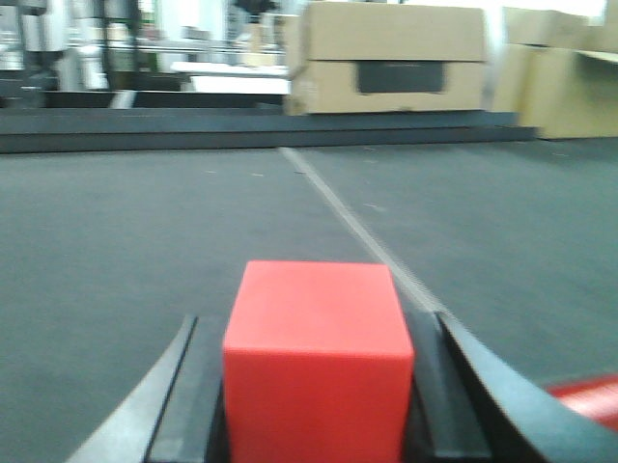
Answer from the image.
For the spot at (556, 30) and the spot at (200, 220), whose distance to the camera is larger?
spot at (556, 30)
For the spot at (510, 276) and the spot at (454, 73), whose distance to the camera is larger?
spot at (454, 73)
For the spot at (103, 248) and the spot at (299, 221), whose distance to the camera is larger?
spot at (299, 221)
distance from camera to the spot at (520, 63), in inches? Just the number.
49.1
